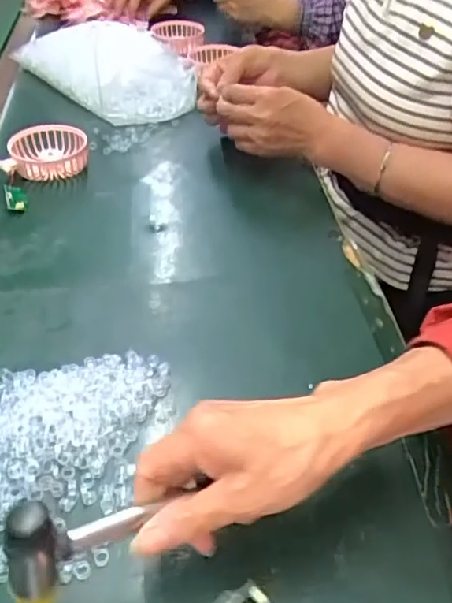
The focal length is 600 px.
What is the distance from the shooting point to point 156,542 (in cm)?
31.5

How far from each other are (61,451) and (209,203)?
0.340 metres

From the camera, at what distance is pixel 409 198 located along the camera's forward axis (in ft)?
2.077

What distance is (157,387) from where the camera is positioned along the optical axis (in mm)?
463

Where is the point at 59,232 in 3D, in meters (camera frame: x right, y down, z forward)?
(-0.170, -0.071, 0.613)

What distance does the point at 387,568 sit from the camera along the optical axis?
1.186 ft

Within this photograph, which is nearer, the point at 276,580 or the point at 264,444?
the point at 264,444

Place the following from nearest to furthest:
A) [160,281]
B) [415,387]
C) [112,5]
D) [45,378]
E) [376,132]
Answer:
[415,387] → [45,378] → [160,281] → [376,132] → [112,5]

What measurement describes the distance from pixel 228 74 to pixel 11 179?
28.5cm

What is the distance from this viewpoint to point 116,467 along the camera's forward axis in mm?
411

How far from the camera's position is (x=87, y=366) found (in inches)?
18.47

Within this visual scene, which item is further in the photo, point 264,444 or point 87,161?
point 87,161

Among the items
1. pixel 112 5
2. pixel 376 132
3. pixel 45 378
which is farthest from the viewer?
pixel 112 5

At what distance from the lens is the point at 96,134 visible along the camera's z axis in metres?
0.767

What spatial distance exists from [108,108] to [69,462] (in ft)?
1.749

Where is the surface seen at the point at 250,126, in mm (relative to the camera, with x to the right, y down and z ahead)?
(27, -193, 651)

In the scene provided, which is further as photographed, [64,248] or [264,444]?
[64,248]

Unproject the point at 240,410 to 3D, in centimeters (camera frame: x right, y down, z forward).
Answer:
(0.8, 5.9, 32.8)

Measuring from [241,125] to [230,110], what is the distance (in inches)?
0.79

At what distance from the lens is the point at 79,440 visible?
422 millimetres

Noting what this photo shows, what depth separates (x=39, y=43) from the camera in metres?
0.892

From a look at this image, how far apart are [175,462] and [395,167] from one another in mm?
444

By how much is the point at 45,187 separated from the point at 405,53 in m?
0.423
